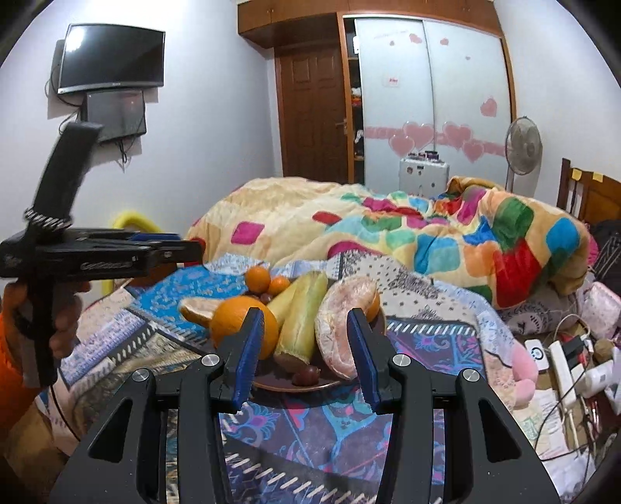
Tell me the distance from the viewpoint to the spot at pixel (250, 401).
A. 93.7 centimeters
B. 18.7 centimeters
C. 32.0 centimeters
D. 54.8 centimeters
B
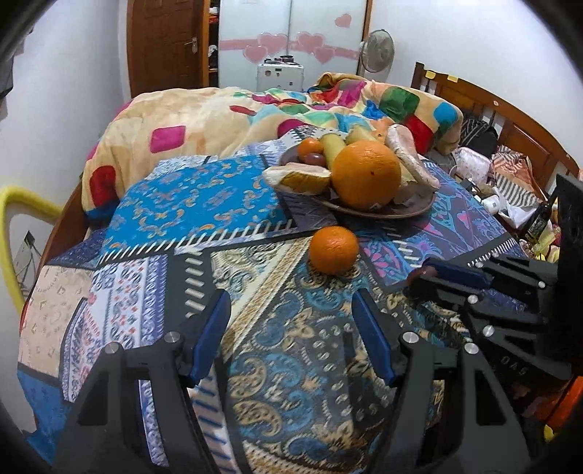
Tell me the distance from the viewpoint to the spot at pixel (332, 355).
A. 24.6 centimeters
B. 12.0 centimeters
B
